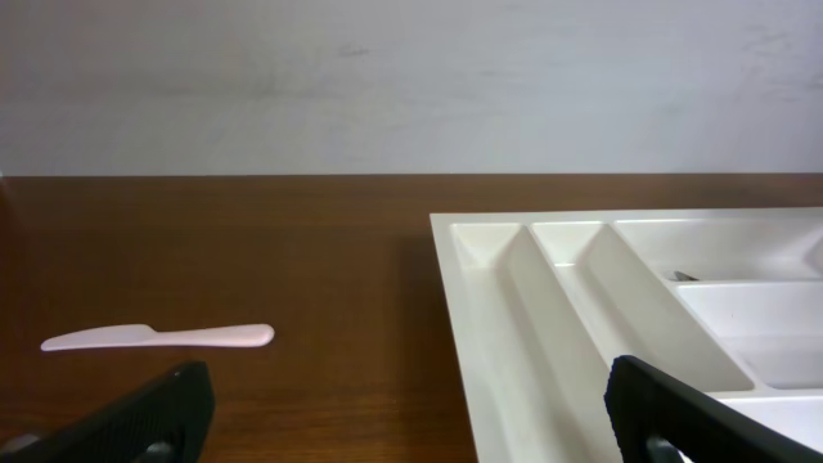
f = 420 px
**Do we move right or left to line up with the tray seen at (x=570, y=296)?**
right

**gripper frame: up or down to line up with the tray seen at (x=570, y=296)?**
down

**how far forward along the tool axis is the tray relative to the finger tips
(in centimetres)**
19.3 centimetres

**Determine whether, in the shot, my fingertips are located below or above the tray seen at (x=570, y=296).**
below

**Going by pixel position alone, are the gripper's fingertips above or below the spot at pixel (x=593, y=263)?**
below

